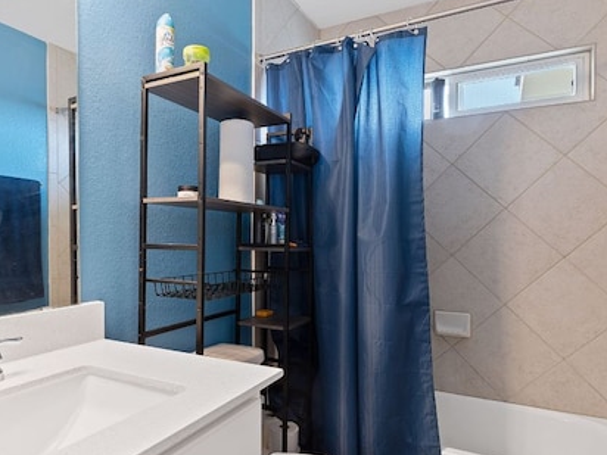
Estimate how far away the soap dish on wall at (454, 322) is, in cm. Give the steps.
Edge pixels: (433, 324), (471, 324)
Real size ≈ 19.5 cm
Size in the image = 471 - 433 = 38 px
Focal length ≈ 430 px
Distance from the camera = focal length × real size / size in the image = 430 × 19.5 / 38 = 220.7 cm
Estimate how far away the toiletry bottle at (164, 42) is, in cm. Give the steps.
Edge pixels: (164, 13), (164, 71)
Real size ≈ 17.3 cm
Size in the image = 71 - 13 = 58 px
Distance from the camera = focal length × real size / size in the image = 430 × 17.3 / 58 = 128.3 cm
